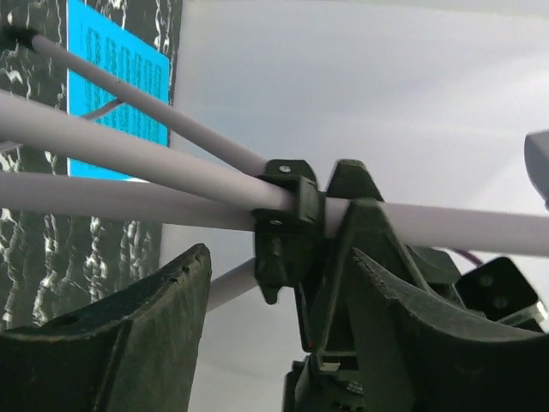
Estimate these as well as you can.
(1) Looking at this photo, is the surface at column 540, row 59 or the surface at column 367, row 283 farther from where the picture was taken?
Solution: the surface at column 540, row 59
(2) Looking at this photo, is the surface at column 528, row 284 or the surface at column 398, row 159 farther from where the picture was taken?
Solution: the surface at column 398, row 159
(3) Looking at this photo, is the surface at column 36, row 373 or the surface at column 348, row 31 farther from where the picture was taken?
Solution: the surface at column 348, row 31
